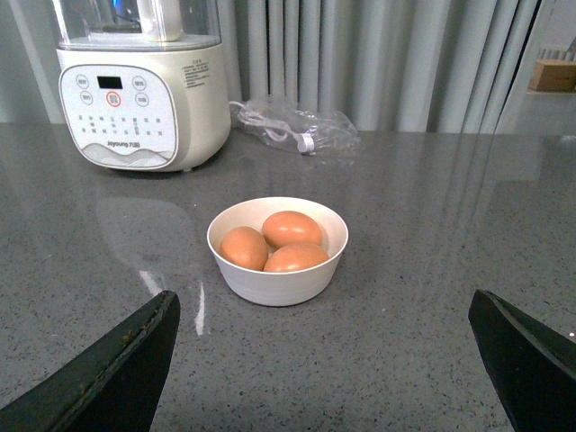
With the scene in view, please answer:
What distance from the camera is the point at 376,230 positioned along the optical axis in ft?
1.29

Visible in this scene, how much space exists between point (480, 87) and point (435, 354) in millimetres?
597

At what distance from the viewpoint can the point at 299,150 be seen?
59.7 centimetres

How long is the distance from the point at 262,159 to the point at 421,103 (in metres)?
0.35

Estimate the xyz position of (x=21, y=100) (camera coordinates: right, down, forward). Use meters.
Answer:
(-0.559, -0.251, 0.740)

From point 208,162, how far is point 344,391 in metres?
0.41

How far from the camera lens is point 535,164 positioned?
0.56m

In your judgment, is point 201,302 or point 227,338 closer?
point 227,338

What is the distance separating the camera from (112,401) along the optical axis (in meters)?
0.07

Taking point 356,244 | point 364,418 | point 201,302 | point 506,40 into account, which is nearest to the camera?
point 364,418

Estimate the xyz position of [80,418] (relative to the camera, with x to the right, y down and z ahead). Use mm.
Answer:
(-37, 35, 62)

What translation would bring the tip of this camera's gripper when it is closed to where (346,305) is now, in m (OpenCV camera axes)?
(0.040, 0.047, 0.194)

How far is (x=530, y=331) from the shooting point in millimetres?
79

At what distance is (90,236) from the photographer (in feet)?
1.24

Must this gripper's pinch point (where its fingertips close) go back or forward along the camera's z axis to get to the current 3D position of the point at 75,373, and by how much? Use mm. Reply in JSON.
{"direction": "back", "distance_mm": 33}

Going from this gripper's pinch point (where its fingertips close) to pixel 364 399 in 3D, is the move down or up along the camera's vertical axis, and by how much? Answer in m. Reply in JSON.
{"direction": "down", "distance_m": 0.090}

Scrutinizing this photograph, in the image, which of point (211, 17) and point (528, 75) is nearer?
point (211, 17)

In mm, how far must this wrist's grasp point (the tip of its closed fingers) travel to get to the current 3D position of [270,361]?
167

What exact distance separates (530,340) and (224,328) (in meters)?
0.23

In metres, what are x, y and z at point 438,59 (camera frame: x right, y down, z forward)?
(0.275, -0.295, 0.653)

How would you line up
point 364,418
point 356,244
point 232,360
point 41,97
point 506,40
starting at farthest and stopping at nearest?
1. point 41,97
2. point 506,40
3. point 356,244
4. point 232,360
5. point 364,418

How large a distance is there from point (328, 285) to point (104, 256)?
0.22 meters

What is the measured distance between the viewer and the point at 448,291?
1.021 feet

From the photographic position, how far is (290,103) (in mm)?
645

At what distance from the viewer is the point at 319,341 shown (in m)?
0.26

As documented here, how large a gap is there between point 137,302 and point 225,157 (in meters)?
0.33
